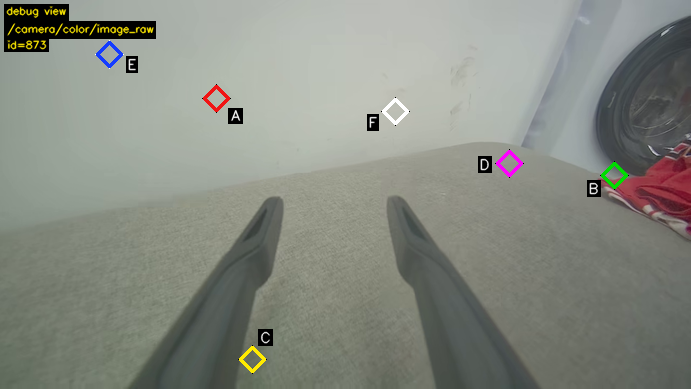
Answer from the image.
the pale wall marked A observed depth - 0.363 m
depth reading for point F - 0.558 m
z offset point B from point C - 0.733 m
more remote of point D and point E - point D
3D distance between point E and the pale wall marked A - 0.119 m
